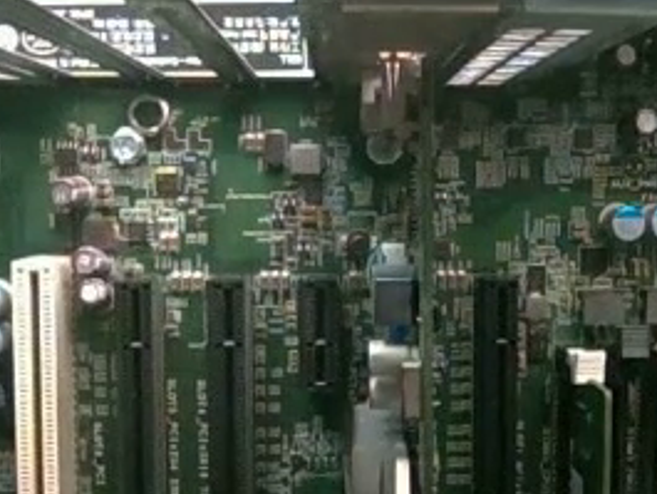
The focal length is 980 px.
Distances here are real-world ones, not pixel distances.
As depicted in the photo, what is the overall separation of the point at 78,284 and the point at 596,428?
4.66 inches

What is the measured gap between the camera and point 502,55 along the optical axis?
0.159 metres

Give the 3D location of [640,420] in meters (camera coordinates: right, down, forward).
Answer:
(0.074, 0.041, 0.226)

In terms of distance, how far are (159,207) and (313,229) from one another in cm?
3.6

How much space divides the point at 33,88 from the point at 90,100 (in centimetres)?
1.3

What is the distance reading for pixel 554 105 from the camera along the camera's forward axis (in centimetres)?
22.5

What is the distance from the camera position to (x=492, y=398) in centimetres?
22.7

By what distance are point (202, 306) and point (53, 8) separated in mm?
105

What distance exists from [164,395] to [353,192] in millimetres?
64

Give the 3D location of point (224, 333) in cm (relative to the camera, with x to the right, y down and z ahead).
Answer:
(-2.4, 2.0, 22.9)

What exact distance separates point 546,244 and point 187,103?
90 millimetres

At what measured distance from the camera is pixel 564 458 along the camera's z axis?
0.739 ft

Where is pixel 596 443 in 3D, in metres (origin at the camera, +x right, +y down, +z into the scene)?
(0.058, 0.042, 0.206)

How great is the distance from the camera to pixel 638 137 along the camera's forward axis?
22.4 centimetres

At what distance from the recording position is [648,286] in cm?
22.6

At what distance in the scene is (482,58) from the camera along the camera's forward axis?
0.163 meters

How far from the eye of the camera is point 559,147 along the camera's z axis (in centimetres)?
22.6

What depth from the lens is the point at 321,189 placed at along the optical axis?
228 millimetres
